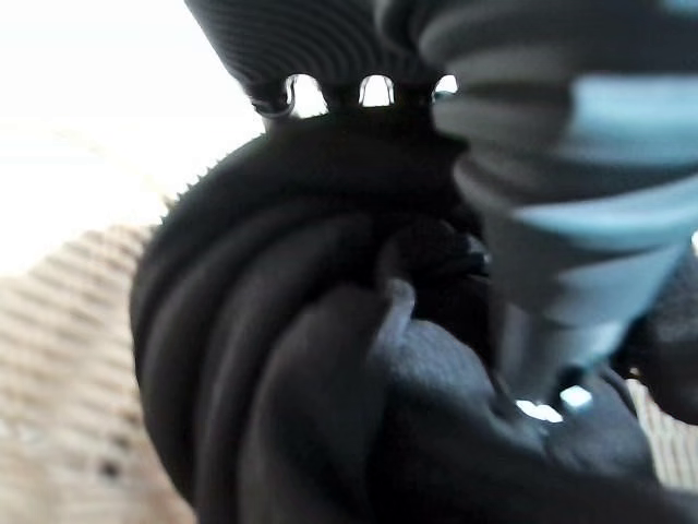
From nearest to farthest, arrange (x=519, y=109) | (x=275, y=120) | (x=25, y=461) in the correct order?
(x=519, y=109), (x=275, y=120), (x=25, y=461)

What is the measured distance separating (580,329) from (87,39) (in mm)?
270

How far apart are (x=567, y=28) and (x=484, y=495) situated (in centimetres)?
7.2

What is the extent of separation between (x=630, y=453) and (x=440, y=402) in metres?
0.054

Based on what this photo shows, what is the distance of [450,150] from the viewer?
9.9cm

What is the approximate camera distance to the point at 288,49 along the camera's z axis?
73mm

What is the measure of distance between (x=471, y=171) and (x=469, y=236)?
42 millimetres

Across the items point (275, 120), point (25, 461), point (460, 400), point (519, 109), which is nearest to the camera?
point (519, 109)

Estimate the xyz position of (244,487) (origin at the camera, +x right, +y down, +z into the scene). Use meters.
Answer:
(-0.024, 0.044, 0.074)

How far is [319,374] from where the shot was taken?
0.068 meters

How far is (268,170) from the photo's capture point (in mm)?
99

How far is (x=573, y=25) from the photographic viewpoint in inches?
1.51

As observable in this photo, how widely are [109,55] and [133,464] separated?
218mm

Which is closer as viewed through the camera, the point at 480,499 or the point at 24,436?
the point at 480,499

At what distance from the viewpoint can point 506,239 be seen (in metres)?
0.065

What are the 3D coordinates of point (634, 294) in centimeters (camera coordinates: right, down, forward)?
(5.2, 0.2, 6.4)

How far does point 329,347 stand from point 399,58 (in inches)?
2.40

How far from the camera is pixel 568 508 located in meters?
0.062

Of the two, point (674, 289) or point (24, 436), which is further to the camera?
point (24, 436)

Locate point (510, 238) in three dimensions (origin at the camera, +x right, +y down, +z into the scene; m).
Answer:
(0.029, -0.008, 0.064)

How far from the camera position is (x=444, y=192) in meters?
0.102

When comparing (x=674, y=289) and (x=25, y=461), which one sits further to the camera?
(x=25, y=461)

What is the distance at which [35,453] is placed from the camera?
151 millimetres
